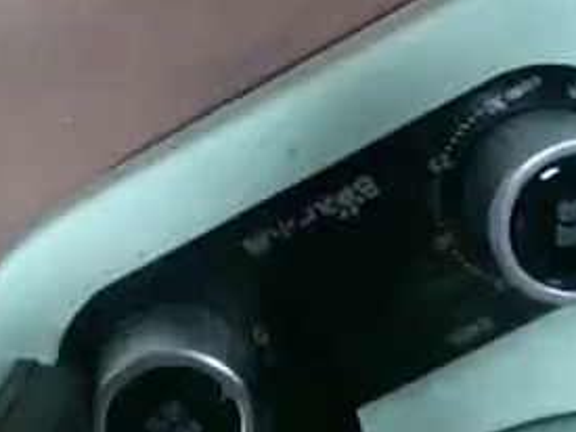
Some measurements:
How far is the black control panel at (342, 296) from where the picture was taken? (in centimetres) The black control panel at (342, 296) sits about 16.9 cm away.
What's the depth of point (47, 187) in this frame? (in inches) Estimated at 8.4 in.
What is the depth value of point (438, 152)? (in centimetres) The camera is 16.1 cm from point (438, 152).
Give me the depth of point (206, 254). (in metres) 0.165 m from the camera.
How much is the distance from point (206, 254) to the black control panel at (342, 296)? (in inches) Around 1.2 in, point to point.
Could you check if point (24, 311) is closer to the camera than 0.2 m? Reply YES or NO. YES
